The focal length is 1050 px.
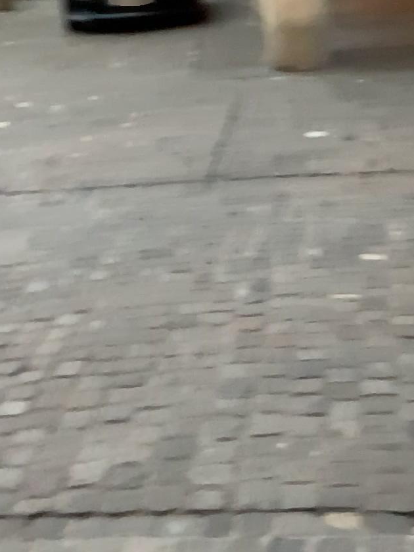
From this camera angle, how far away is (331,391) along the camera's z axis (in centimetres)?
305

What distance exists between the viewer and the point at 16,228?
472 centimetres

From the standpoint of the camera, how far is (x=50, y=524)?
8.48 ft

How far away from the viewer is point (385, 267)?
3865 mm

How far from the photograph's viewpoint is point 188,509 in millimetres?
2582

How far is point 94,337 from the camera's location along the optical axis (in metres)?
3.56

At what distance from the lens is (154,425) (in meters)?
2.97

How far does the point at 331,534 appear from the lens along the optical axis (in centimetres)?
242

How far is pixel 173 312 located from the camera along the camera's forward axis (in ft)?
12.1
